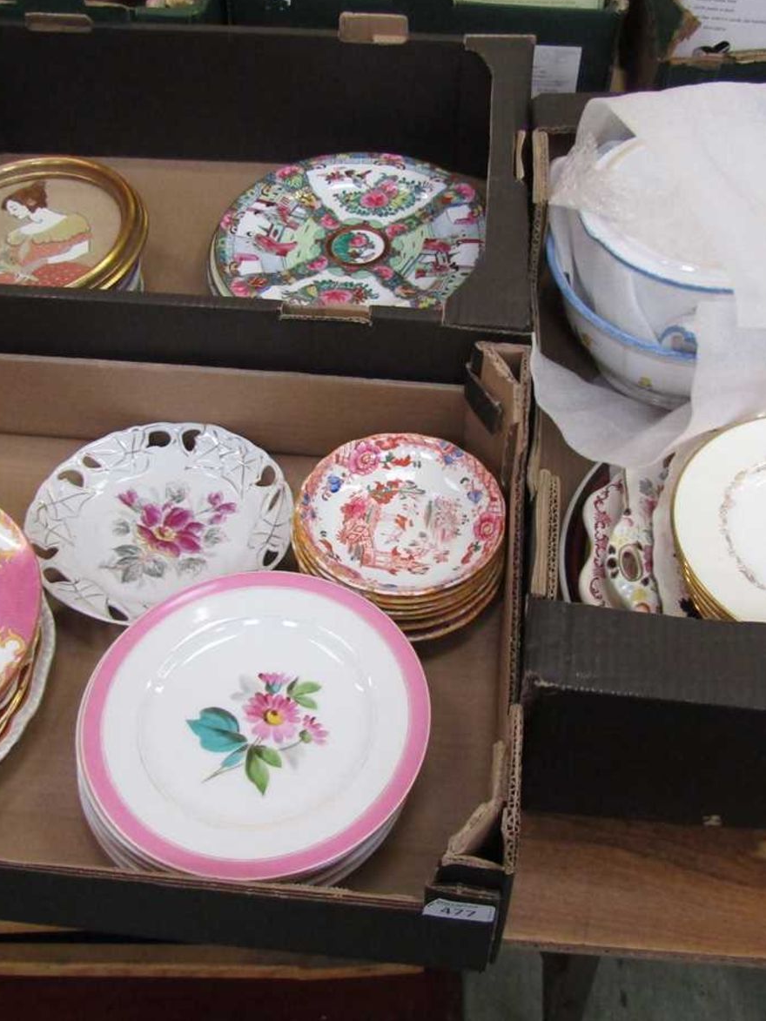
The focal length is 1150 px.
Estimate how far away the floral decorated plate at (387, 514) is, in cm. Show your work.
Edges: (295, 514), (505, 514)
True span: about 18.7 cm
Span in the image = 505 - 295 = 210 px
Distance = focal length * true span / span in the image = 1150 * 18.7 / 210 = 102.4 cm
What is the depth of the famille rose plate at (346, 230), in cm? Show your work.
Edges: (213, 234), (484, 239)
True span: about 29.5 cm
Span in the image = sqrt((484 - 213)^2 + (239 - 234)^2) = 271 px
Distance = focal length * true span / span in the image = 1150 * 29.5 / 271 = 125.2 cm
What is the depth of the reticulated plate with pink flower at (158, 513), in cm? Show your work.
Edges: (40, 564), (282, 469)
True span: about 24.2 cm
Span in the image = sqrt((282 - 40)^2 + (564 - 469)^2) = 260 px
Distance = focal length * true span / span in the image = 1150 * 24.2 / 260 = 107.0 cm
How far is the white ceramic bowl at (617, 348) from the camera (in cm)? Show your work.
Edges: (545, 259), (692, 382)
True span: about 17.0 cm
Span in the image = sqrt((692 - 545)^2 + (382 - 259)^2) = 192 px
Distance = focal length * true span / span in the image = 1150 * 17.0 / 192 = 101.8 cm
